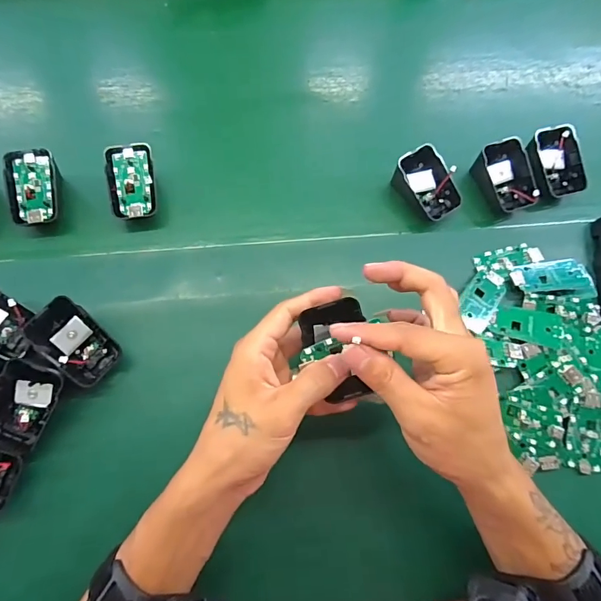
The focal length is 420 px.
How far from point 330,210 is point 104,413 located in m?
0.365

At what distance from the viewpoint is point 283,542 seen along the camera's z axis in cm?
34.3

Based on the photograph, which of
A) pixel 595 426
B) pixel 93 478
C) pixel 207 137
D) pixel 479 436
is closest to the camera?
pixel 479 436

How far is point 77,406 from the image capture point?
326mm

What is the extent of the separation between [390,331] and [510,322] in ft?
0.585

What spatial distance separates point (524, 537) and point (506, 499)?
2.7 cm

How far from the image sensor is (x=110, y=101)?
0.456m

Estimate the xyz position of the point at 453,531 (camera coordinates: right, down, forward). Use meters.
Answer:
(0.114, 0.173, 0.333)

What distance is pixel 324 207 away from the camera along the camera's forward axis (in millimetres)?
556

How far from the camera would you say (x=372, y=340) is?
0.258 metres

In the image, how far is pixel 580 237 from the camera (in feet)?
1.392

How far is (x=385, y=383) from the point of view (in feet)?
0.853

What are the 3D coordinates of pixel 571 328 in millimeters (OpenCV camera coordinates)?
(239, 23, 385)

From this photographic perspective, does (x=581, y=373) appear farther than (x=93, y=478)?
Yes

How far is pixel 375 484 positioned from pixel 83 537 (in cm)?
23.0

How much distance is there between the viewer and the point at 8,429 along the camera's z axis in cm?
31.7

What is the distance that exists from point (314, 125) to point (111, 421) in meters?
0.421

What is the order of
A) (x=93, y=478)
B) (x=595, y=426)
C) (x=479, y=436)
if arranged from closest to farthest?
(x=479, y=436), (x=93, y=478), (x=595, y=426)

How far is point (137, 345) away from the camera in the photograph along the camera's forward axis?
1.180 feet

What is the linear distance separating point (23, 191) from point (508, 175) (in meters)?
0.469

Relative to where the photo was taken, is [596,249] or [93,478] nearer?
[93,478]

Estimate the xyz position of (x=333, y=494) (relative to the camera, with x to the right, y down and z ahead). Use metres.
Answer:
(0.026, 0.157, 0.353)

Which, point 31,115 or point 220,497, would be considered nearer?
point 220,497
